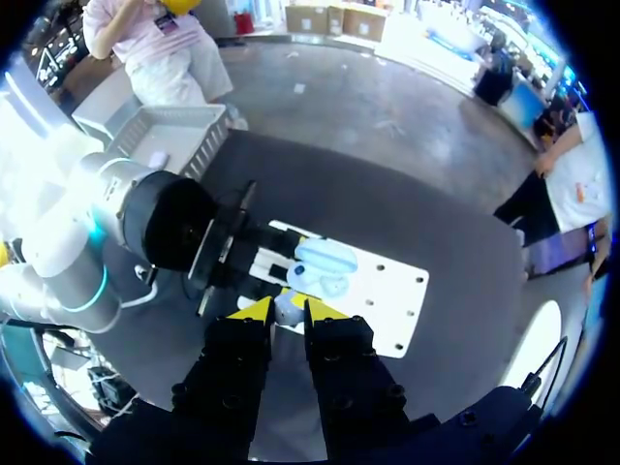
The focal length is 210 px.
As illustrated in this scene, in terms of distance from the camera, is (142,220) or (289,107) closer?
(142,220)

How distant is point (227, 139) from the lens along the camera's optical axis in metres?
0.409

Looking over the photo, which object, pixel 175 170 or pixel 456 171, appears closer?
pixel 175 170

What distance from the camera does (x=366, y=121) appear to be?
4.098ft

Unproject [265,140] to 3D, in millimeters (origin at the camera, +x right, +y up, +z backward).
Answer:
(-68, 178, -401)

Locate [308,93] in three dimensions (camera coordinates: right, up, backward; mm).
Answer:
(80, 1035, -1360)

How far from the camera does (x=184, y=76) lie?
519 mm

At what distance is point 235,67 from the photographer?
1.547 meters

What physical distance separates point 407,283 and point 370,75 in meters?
1.955

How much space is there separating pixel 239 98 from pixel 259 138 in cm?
135.1

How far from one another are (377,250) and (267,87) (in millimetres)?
1650

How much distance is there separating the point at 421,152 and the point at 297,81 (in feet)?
3.726

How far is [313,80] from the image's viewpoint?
141.5 cm

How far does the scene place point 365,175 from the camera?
36.7 centimetres

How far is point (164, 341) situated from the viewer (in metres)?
0.283

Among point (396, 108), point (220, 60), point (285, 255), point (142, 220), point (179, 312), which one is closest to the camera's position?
point (142, 220)

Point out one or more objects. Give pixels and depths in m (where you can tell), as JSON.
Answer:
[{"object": "grey wire basket", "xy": [170, 136]}, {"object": "case", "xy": [325, 264], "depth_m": 0.143}, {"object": "light blue earbud", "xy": [288, 306]}]

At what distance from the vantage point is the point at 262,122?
1.274 metres
